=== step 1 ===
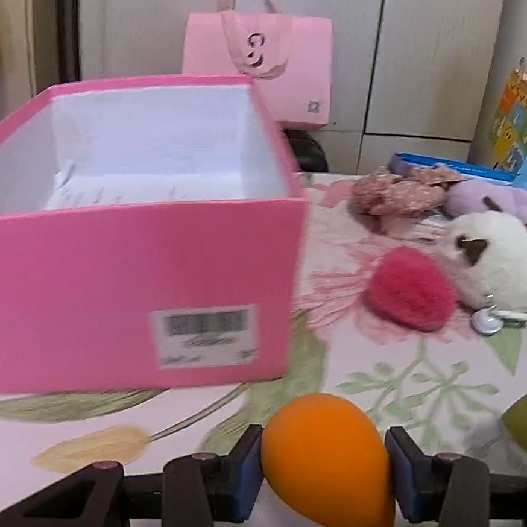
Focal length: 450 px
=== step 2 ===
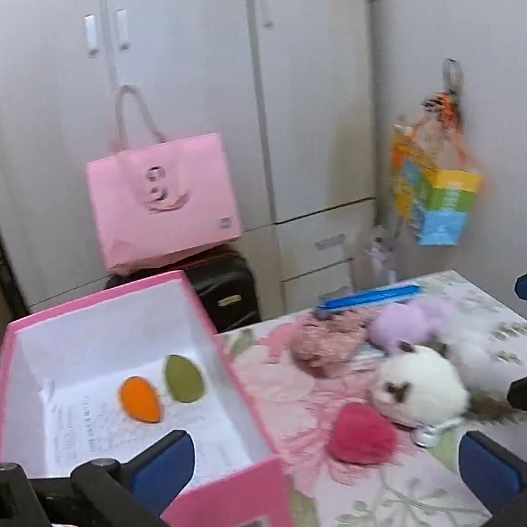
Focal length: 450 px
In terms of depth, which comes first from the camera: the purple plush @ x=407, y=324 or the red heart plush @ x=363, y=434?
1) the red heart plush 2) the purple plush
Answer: 1
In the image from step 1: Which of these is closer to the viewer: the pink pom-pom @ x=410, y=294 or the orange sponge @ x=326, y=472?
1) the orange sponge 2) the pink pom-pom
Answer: 1
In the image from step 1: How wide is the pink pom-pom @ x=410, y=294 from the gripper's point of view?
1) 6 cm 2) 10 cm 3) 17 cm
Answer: 1
